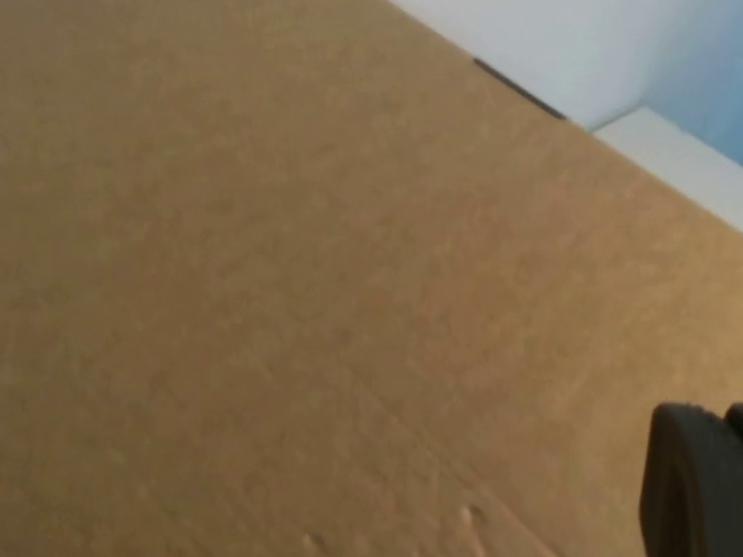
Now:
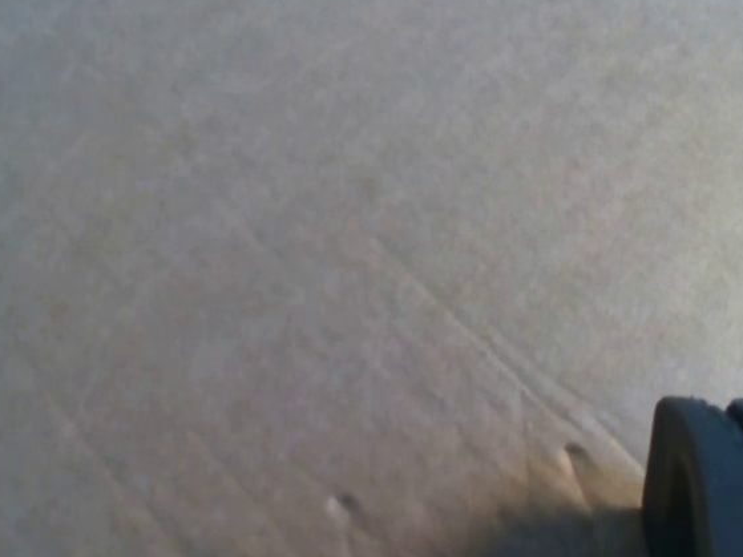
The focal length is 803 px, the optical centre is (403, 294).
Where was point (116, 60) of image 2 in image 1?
[181, 254]
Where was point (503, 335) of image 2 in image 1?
[430, 433]
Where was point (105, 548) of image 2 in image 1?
out of view
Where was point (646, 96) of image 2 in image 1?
[548, 268]
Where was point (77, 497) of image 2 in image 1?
[146, 531]
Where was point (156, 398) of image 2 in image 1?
[197, 471]
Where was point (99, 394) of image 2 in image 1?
[162, 468]
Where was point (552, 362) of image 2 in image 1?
[463, 451]
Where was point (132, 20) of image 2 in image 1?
[192, 227]
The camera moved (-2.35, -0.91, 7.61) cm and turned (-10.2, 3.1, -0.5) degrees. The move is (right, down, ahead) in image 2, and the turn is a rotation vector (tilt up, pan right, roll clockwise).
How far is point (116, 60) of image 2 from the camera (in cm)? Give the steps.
Match in image 1: (181, 254)
Lens distortion: small
Without the rotation = (181, 254) rotated by (10.2, -3.1, 0.5) degrees = (128, 104)
Shift in y = 104 - 60 = 44 px
Pixels from centre = 104 - 294 = -190 px
Depth = (focal length * move down - pixels from centre * move ahead) / shift = (803 * (-0.91) - (-190) * 7.61) / 44 = (-730.73 - (-1445.9)) / 44 = 715.17 / 44 = 16.3 cm
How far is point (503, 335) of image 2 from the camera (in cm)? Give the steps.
Match in image 1: (430, 433)
Lens distortion: small
Without the rotation = (430, 433) rotated by (10.2, -3.1, 0.5) degrees = (386, 289)
Shift in x = 386 - 503 = -117 px
Pixels from centre = 386 - 403 = -17 px
Depth = (focal length * move right - pixels from centre * move ahead) / shift = (803 * (-2.35) - (-17) * 7.61) / (-117) = (-1887.05 - (-129.37)) / (-117) = -1757.68 / (-117) = 15.0 cm
